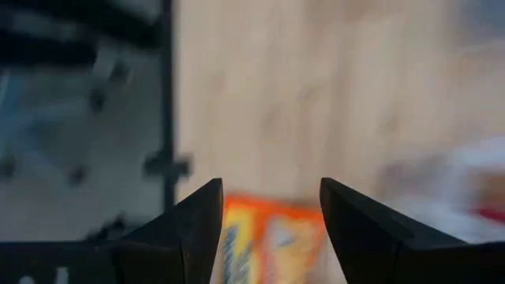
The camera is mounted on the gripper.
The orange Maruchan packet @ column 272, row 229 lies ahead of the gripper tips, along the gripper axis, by 16.5 centimetres.
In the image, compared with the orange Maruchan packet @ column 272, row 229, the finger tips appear higher.
